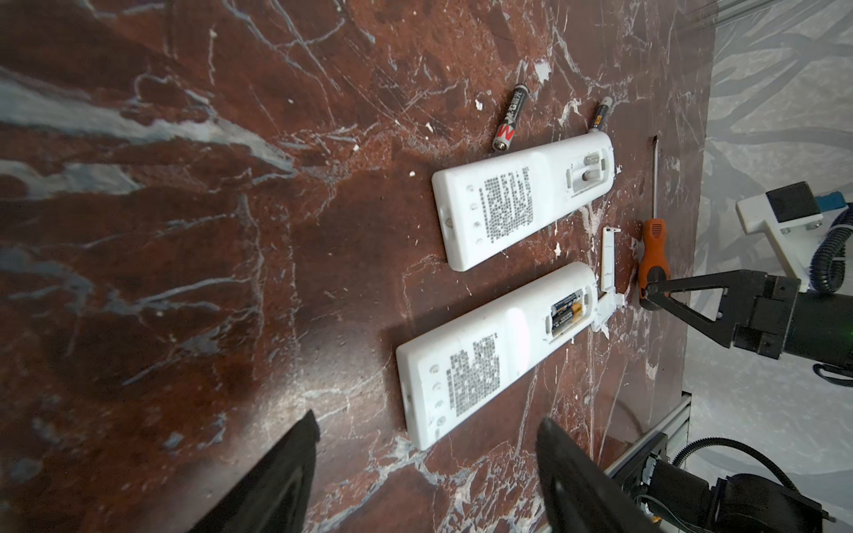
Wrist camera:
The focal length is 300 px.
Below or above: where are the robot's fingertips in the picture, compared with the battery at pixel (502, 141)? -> Below
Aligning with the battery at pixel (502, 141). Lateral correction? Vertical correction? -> Right by 4.8 cm, up by 7.0 cm
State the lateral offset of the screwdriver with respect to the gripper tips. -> Right by 27.1 cm
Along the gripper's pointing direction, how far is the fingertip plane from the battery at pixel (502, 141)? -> 12.8 cm
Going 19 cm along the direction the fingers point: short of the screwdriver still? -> Yes
